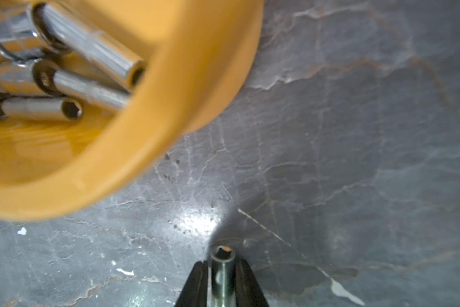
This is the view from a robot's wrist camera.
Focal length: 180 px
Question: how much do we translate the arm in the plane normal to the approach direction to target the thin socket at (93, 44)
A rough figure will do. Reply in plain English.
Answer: 0.05 metres to the left and 0.10 metres up in the gripper frame.

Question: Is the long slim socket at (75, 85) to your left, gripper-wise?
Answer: Yes.

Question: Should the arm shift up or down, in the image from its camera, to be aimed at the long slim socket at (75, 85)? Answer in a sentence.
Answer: It has to go up to point at the long slim socket at (75, 85).

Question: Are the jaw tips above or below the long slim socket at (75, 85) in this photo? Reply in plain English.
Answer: In the photo, the jaw tips are below the long slim socket at (75, 85).

